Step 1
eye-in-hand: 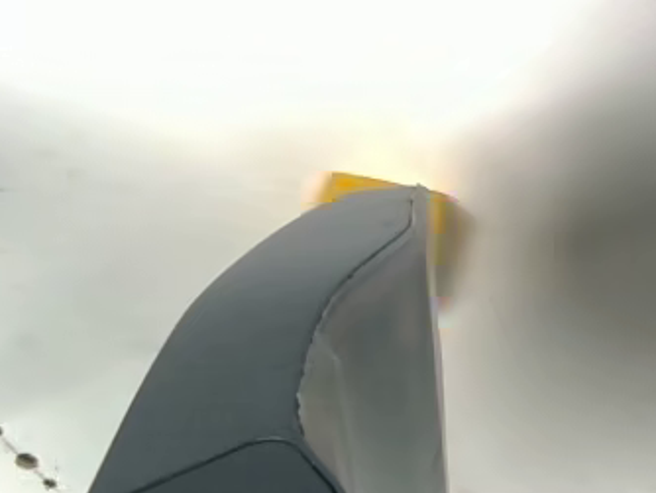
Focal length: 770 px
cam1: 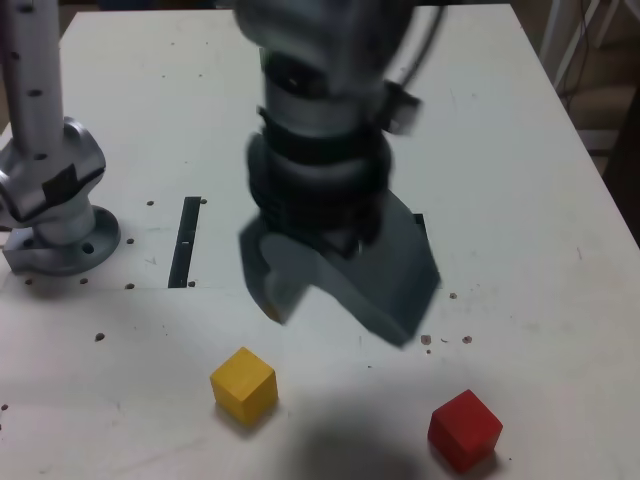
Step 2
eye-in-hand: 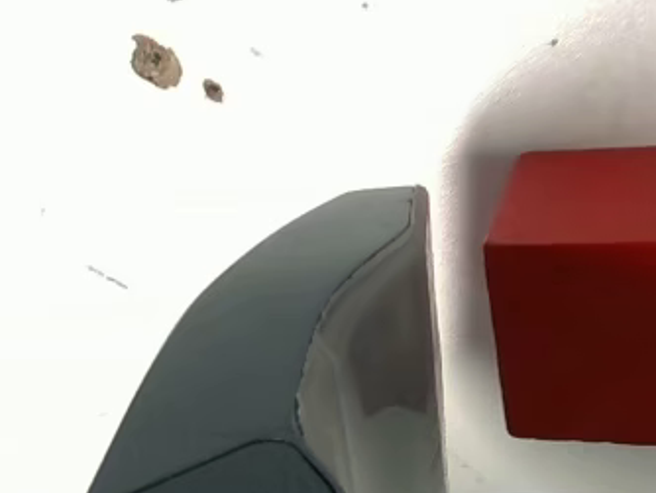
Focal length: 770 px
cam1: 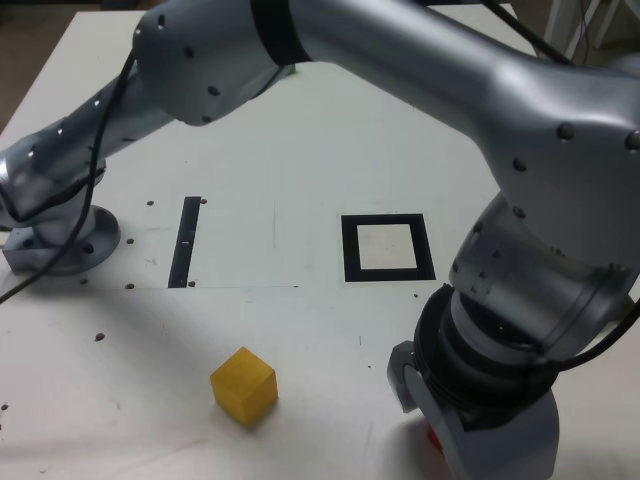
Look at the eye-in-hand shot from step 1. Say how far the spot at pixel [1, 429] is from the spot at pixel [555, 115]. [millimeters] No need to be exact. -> 285 millimeters
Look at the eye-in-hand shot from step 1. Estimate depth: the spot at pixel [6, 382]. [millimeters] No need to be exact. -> 351 millimeters
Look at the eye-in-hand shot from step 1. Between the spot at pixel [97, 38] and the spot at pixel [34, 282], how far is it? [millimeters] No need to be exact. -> 108 millimeters
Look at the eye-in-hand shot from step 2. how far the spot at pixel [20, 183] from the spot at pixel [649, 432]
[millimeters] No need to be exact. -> 162 millimeters
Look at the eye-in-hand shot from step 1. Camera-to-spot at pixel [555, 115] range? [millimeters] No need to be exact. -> 238 millimeters
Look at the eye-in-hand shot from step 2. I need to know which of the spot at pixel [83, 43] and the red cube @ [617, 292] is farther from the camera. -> the spot at pixel [83, 43]
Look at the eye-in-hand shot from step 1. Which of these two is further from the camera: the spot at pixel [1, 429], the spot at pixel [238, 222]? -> the spot at pixel [1, 429]
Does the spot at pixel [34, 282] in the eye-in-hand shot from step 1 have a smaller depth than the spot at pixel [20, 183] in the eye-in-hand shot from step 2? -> no
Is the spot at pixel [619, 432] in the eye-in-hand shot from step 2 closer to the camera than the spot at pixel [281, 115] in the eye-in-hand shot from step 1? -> yes
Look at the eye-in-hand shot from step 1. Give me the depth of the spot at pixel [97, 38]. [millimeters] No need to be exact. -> 259 millimeters
